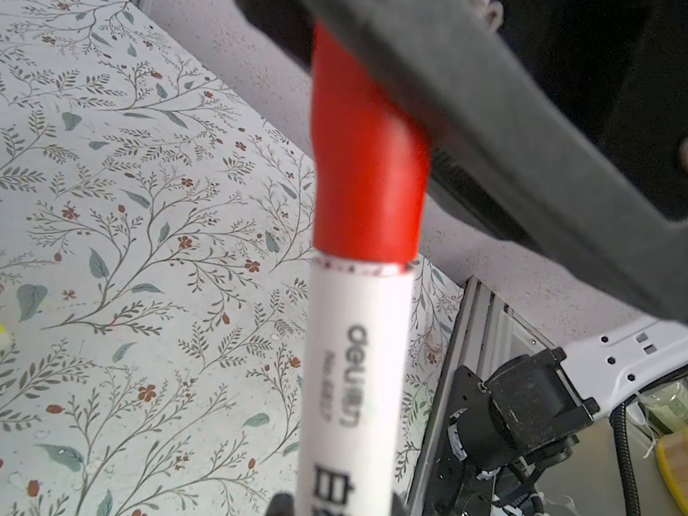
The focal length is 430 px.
distance from camera to the spot at pixel <662, 180>? In millimeters, please. Digits only.
71

How far does the camera sit from the spot at pixel <673, 413>? In millimeters, please. Digits only.
755

Please tell me the depth of the spot at pixel <183, 139> as seen from the camera. In millimeters, please. Digits only.
557

